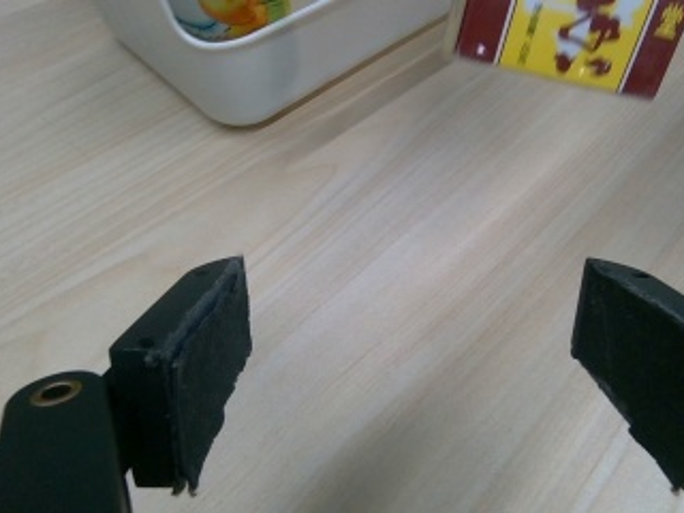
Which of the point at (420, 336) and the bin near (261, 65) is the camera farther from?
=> The bin near (261, 65) is the more distant one.
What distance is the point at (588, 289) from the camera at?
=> Roughly 9.1 centimeters.
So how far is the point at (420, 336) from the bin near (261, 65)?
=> About 12.8 centimeters.
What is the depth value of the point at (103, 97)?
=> The depth is 24.3 centimeters.
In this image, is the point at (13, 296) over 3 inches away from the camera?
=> Yes
